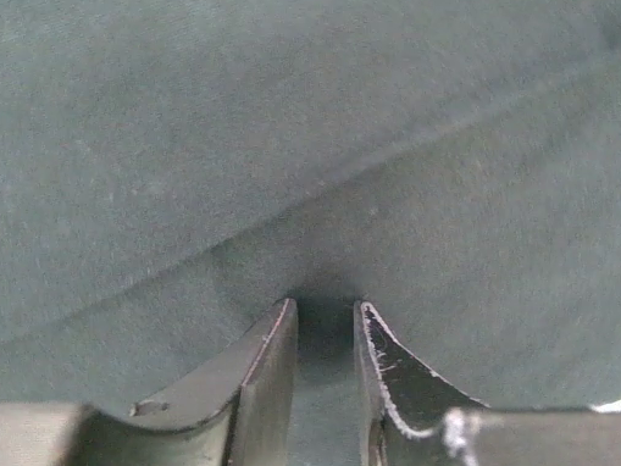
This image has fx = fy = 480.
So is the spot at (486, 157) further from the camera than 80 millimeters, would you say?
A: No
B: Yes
B
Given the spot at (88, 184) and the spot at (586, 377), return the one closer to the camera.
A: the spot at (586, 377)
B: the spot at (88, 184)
B
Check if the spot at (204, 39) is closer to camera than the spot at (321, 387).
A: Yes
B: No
A
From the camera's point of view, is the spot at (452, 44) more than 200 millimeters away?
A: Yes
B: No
B
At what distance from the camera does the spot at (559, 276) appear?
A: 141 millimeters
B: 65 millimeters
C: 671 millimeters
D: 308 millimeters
A
